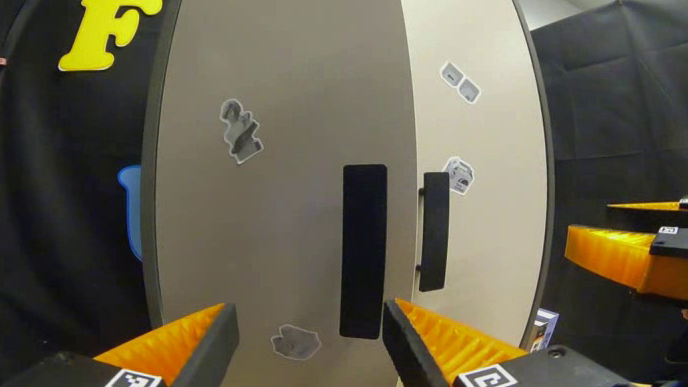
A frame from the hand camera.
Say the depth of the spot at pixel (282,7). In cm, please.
~22.9 cm.
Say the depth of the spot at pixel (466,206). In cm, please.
~37.5 cm.
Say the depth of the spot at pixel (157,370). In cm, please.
~8.0 cm.
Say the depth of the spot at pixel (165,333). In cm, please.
~10.5 cm.
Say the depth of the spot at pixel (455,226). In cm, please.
~37.2 cm.
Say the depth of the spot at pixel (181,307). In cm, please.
~27.3 cm.
